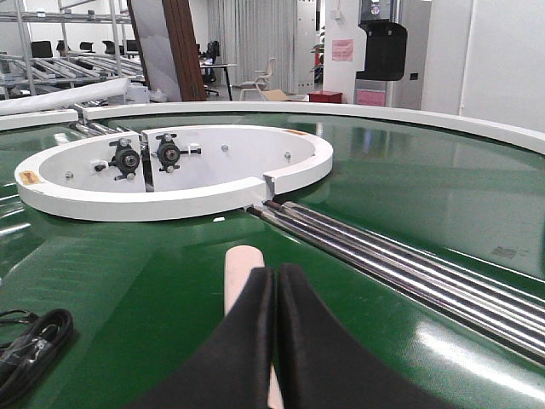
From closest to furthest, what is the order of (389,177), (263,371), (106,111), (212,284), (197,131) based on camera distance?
(263,371)
(212,284)
(389,177)
(197,131)
(106,111)

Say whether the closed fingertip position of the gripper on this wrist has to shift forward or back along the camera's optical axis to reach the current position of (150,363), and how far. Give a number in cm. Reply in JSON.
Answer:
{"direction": "forward", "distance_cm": 24.0}

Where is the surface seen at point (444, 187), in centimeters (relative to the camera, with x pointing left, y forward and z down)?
(-31.8, 78.4, -0.3)

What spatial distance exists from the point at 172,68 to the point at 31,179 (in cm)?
150.3

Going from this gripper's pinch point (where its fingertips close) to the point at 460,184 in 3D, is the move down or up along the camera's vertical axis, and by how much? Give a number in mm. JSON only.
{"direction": "up", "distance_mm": 40}

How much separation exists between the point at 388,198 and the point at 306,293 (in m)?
0.662

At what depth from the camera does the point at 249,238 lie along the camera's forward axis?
589 millimetres

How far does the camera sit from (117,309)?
0.433 m

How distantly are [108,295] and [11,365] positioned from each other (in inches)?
5.01

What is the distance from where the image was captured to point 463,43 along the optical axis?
10.932ft

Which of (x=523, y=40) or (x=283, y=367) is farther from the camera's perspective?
(x=523, y=40)

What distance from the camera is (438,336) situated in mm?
388

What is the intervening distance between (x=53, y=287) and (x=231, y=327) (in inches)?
18.14

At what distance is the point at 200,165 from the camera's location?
1.182 metres

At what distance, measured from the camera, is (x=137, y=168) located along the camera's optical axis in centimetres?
108.9

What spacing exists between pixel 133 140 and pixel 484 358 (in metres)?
0.938

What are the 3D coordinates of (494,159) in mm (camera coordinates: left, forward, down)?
(-499, 959, -68)

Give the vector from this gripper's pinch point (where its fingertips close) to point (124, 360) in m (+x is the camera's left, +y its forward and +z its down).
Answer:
(0.128, 0.244, 0.117)

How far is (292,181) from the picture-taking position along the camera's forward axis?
743mm

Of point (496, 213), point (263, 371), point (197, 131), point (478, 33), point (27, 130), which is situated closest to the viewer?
point (263, 371)

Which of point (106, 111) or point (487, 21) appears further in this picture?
point (487, 21)

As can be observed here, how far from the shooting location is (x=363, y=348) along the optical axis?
8.3 cm

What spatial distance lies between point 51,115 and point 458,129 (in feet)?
4.313

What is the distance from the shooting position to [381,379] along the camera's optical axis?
0.072 m

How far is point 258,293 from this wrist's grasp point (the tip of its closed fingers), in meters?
0.018

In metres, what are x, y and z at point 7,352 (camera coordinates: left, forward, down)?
(0.217, 0.345, 0.133)
